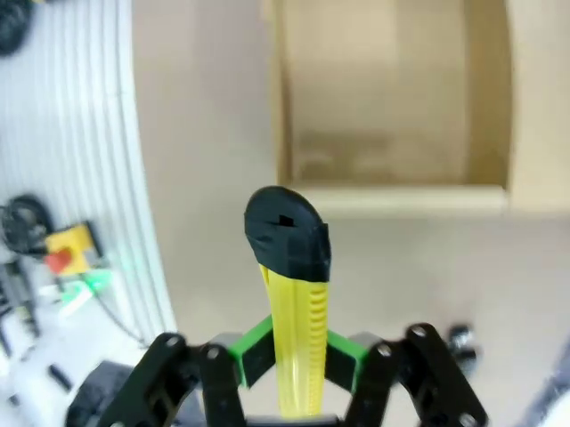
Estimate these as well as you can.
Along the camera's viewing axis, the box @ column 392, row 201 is 21.6 cm out.
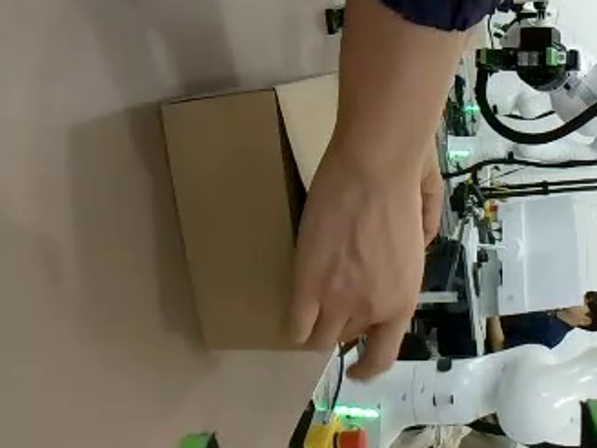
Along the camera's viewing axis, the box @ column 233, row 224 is 44.2 cm out.
